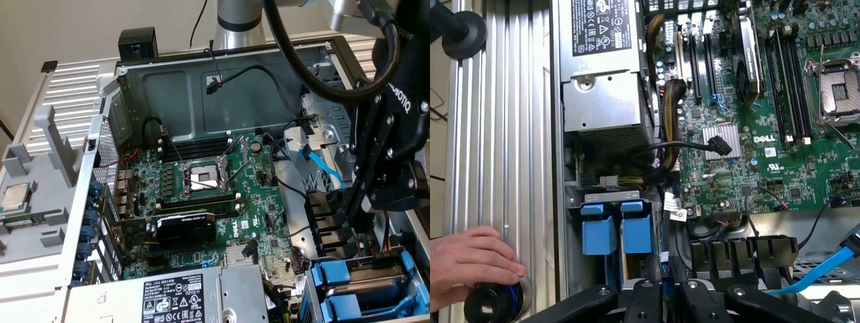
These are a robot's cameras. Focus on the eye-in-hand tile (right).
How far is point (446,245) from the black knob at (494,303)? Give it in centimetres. Around 9.2 cm.
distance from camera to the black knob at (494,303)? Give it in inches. Around 12.6 in.
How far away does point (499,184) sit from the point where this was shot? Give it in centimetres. Around 40.1 cm.
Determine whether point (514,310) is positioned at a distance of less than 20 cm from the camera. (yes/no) No.
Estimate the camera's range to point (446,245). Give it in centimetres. Around 32.0 cm.
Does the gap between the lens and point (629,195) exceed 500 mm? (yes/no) No.
